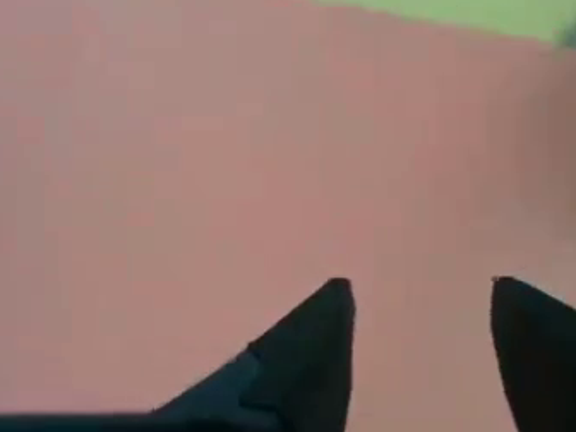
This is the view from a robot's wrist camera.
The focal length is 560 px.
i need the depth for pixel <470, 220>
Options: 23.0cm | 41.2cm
23.0cm
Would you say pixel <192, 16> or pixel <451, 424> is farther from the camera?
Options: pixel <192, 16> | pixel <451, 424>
pixel <192, 16>
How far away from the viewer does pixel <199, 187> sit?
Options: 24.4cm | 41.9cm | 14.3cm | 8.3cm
24.4cm
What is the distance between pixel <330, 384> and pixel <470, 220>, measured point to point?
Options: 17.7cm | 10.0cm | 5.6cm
17.7cm
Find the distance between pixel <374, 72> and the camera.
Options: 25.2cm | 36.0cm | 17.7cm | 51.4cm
25.2cm
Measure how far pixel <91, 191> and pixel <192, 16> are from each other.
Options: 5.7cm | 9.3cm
9.3cm
